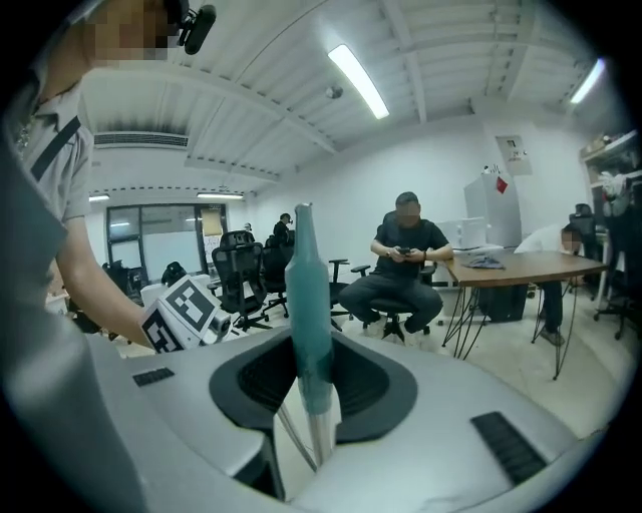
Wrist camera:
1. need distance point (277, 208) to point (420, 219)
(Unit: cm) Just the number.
348.7
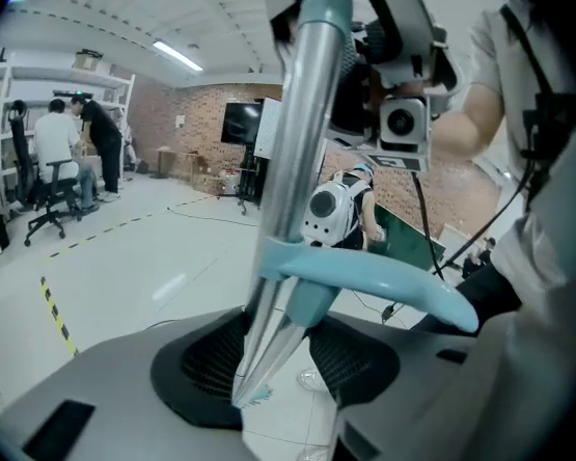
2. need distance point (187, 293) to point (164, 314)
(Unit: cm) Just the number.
17.8
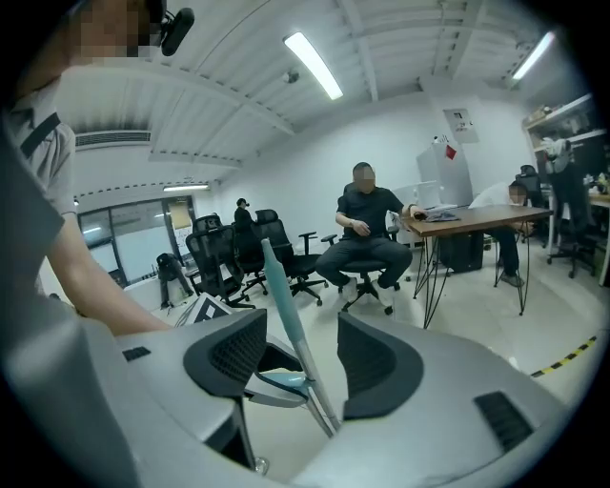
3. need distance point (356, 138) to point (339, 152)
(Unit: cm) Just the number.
37.6
